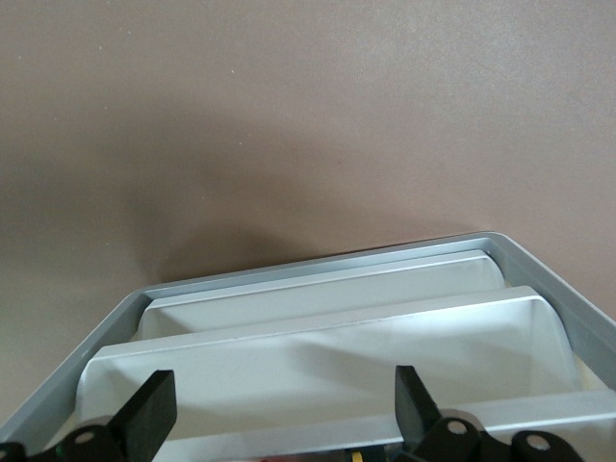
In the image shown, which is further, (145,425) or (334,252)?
(334,252)

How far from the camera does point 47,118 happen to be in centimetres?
25.5

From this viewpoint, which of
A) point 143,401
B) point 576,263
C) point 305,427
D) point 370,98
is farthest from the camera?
point 576,263

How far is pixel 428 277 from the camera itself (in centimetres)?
25.5

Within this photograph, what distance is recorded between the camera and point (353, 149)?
0.829 ft

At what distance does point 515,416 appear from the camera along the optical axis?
0.138m

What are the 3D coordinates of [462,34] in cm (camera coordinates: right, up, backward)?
(9.1, 12.1, -22.2)

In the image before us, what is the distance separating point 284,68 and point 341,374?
0.615 ft

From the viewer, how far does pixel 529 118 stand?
23.8cm

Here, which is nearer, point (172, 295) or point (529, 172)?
point (529, 172)

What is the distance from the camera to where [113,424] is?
0.113 meters

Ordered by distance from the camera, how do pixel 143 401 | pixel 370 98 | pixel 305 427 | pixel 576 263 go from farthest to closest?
pixel 576 263
pixel 370 98
pixel 305 427
pixel 143 401

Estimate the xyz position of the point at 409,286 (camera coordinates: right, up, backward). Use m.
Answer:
(0.068, -0.035, -0.256)

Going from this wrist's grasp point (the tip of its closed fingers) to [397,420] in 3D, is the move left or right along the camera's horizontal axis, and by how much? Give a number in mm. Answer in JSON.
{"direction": "right", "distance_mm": 44}

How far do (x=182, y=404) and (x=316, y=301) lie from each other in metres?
0.106

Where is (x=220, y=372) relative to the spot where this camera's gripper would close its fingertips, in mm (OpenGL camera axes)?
(-40, -15, -45)

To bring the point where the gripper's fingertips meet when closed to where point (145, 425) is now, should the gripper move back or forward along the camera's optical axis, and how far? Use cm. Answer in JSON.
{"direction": "back", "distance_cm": 4.1}

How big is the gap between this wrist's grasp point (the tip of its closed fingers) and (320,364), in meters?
0.042

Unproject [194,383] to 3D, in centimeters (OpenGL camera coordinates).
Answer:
(-6.6, -8.5, -21.1)

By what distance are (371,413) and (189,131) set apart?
212mm

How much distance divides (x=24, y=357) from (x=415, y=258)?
0.360 metres

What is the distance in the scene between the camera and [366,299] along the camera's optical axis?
0.258 metres

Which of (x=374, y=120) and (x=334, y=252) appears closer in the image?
(x=374, y=120)

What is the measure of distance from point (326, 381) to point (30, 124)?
0.264m

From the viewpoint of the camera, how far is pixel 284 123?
0.815ft

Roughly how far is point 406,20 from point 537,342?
0.194 metres

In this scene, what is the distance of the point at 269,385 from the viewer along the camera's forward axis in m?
0.207
